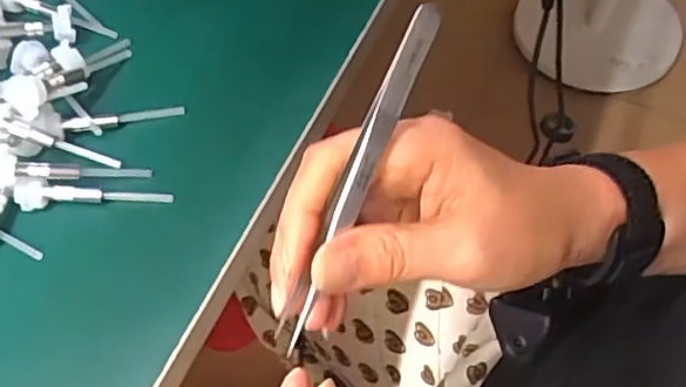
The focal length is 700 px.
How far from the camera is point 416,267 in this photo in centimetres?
25.0

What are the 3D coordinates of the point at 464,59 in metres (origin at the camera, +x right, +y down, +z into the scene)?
(0.227, -0.250, 1.317)

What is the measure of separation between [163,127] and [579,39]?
1.083m

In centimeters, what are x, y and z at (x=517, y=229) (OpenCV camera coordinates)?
(6.4, 1.3, 25.9)

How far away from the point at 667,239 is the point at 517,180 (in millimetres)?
103

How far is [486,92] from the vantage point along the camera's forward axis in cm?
137.5

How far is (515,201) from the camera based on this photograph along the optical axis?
26.1 centimetres

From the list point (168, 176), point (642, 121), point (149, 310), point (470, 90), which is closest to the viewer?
point (149, 310)

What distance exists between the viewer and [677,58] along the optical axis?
1269 mm

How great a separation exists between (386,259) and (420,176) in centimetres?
3.5

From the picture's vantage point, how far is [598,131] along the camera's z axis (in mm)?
1184

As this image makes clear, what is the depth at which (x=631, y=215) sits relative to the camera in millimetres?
301

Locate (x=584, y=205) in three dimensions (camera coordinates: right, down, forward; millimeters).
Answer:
(96, 5, 281)

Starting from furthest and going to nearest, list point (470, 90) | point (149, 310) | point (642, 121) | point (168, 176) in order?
1. point (470, 90)
2. point (642, 121)
3. point (168, 176)
4. point (149, 310)

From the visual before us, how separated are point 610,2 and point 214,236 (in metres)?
1.139

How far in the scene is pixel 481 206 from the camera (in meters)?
0.257

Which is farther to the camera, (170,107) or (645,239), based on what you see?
(170,107)

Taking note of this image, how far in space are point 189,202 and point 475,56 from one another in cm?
108.2

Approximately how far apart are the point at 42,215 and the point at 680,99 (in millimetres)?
1205

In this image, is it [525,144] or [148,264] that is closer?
[148,264]

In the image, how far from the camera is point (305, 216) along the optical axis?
0.823 ft

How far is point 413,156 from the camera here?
0.846 feet
